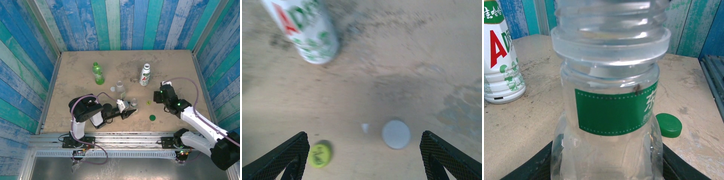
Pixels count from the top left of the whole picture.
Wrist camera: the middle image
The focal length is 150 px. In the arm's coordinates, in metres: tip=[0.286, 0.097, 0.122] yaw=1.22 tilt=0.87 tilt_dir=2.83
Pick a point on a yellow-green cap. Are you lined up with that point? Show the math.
Yellow-green cap: at (319, 154)
Going straight down, the gripper lands at: (368, 144)
Gap right in the picture: about -0.064 m
Gap up in the picture: about -0.013 m
Picture right, in the arm's axes = (cos(yaw), sin(yaw)) = (cos(1.22), sin(1.22)) = (0.344, 0.939)
Picture up, in the arm's axes = (-sin(yaw), cos(yaw)) = (-0.939, 0.344)
Move = gap right * picture right + gap up * picture up = -0.064 * (0.344, 0.939) + (-0.013) * (-0.939, 0.344) = (-0.010, -0.065) m
Goal = tip + move = (0.286, 0.097) + (-0.010, -0.065) = (0.276, 0.032) m
Length of the move = sqrt((-0.010)^2 + (-0.065)^2) = 0.066 m
Lined up (within 0.02 m)? 0.066 >= 0.02, so no
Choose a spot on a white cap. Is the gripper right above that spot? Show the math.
White cap: at (396, 134)
Going straight down, the gripper lands at: (368, 144)
Gap right in the picture: about 0.039 m
Gap up in the picture: about 0.013 m
Picture right, in the arm's axes = (cos(yaw), sin(yaw)) = (cos(1.22), sin(1.22)) = (0.344, 0.939)
Picture up, in the arm's axes = (-sin(yaw), cos(yaw)) = (-0.939, 0.344)
Move = gap right * picture right + gap up * picture up = 0.039 * (0.344, 0.939) + 0.013 * (-0.939, 0.344) = (0.001, 0.041) m
Goal = tip + move = (0.286, 0.097) + (0.001, 0.041) = (0.287, 0.138) m
Length of the move = sqrt(0.001^2 + 0.041^2) = 0.041 m
Lined up (within 0.02 m)? 0.041 >= 0.02, so no
